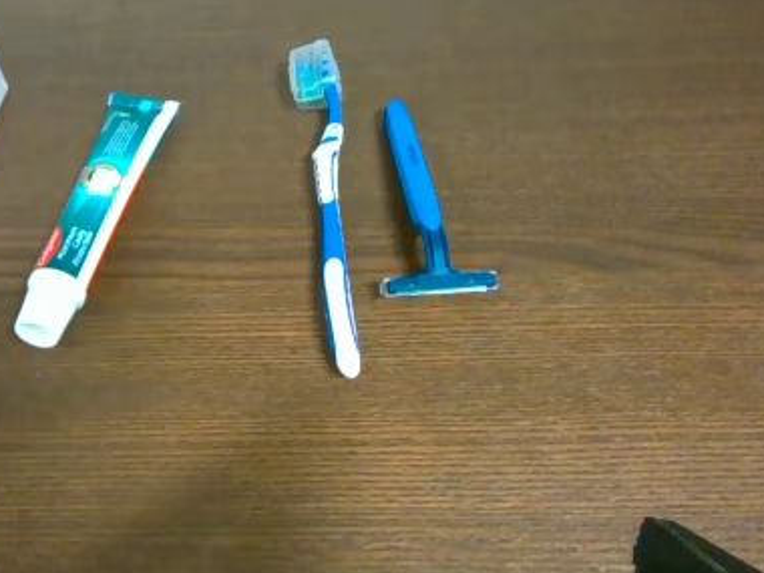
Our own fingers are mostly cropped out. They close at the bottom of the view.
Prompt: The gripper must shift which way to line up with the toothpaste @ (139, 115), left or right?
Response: left

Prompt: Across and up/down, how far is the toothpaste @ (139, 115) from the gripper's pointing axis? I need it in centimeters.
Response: left 7.2, up 3.2

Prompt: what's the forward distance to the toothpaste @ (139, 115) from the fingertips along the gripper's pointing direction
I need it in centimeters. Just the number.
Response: 25.0

